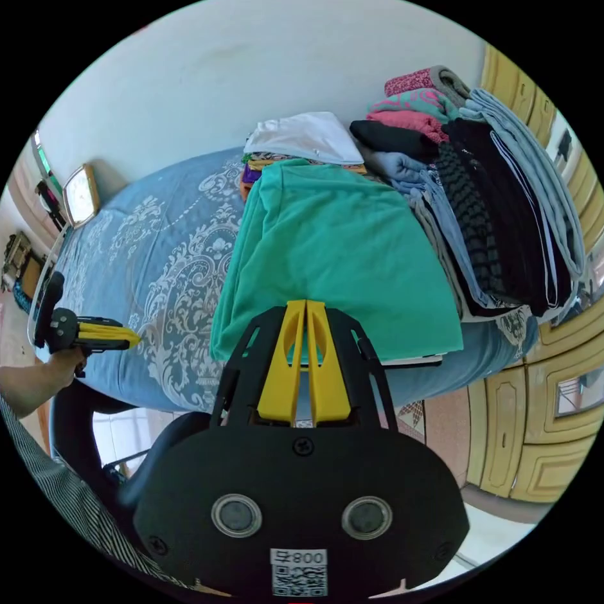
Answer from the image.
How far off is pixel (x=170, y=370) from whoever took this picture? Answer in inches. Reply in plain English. Pixel (x=170, y=370) is at a depth of 14.2 inches.
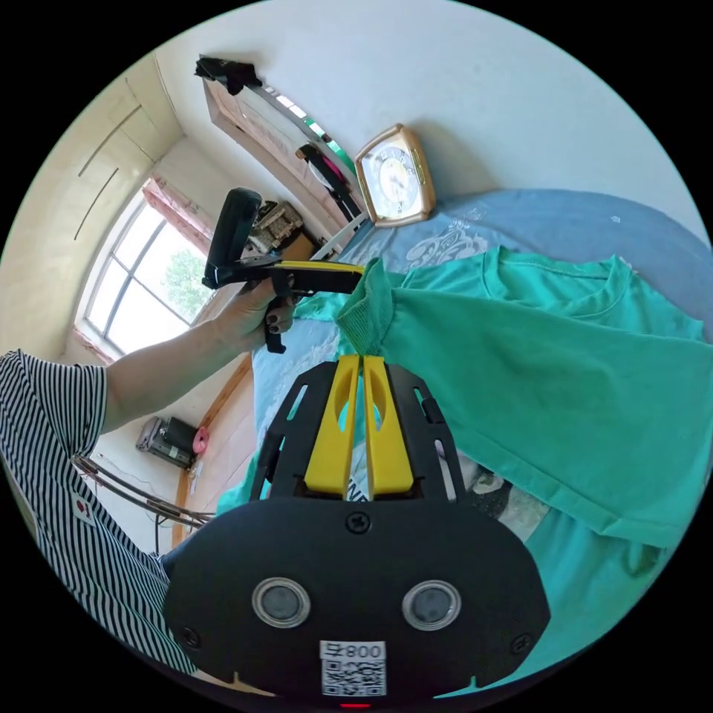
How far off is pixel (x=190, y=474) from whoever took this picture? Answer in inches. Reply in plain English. Pixel (x=190, y=474) is at a depth of 132.3 inches.
